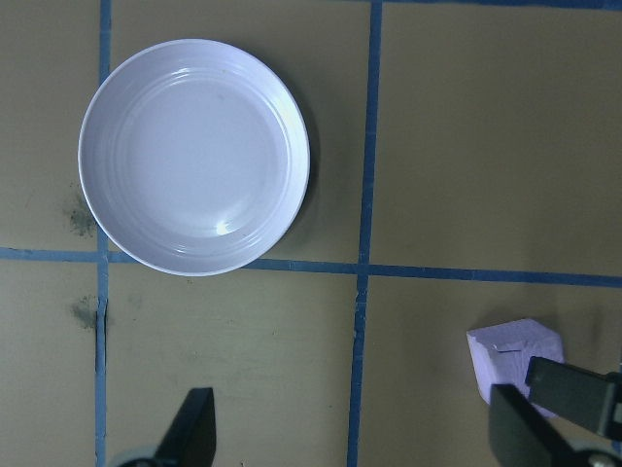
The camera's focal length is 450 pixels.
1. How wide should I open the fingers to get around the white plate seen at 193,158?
About 198 mm
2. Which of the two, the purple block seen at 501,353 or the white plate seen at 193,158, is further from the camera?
The white plate
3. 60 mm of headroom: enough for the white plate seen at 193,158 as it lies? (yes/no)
Yes
